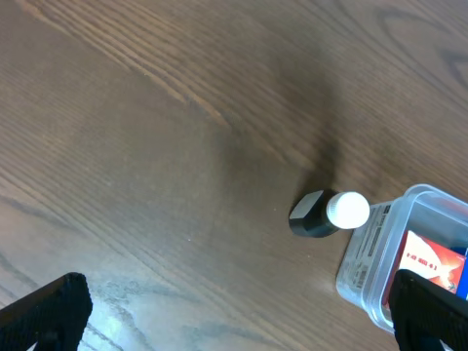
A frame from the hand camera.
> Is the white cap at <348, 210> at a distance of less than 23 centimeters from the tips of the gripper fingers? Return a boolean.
True
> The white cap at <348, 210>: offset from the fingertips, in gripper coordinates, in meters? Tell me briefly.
Move 0.094 meters right, 0.066 meters down and 0.148 meters forward.
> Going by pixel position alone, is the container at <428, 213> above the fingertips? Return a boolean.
True.
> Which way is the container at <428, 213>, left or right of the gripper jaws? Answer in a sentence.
The lateral correction needed for the container at <428, 213> is to the right.
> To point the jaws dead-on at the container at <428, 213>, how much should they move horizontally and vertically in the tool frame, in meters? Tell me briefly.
You'd move 0.199 meters right and 0.102 meters down.
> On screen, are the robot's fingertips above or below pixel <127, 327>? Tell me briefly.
The robot's fingertips appear above pixel <127, 327> in the image.
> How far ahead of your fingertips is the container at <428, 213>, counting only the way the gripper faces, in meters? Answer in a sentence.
Along the gripper's pointing direction, the container at <428, 213> lies ahead of the fingertips by 0.200 meters.
